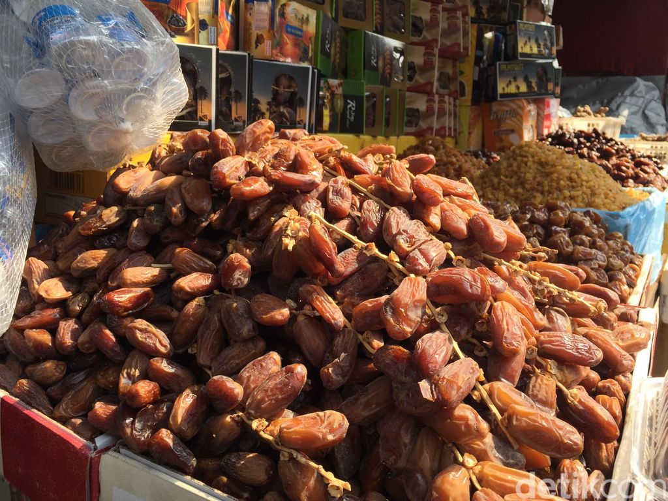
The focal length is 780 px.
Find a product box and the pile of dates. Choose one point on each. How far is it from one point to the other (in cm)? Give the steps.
Product box: at (197, 87), depth ~ 120.5 cm
Pile of dates: at (577, 243), depth ~ 121.8 cm
Gap in the image plane ~ 63.9 cm
Depth gap = 121.8 - 120.5 = 1.3 cm
Straight-line distance = sqrt(gap in the image plane**2 + depth gap**2) = sqrt(63.9**2 + 1.3**2) = 63.9 cm
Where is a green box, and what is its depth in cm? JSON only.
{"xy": [329, 47], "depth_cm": 172.0}
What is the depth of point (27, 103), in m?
1.004
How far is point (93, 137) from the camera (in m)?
1.039
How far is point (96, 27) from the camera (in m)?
0.988
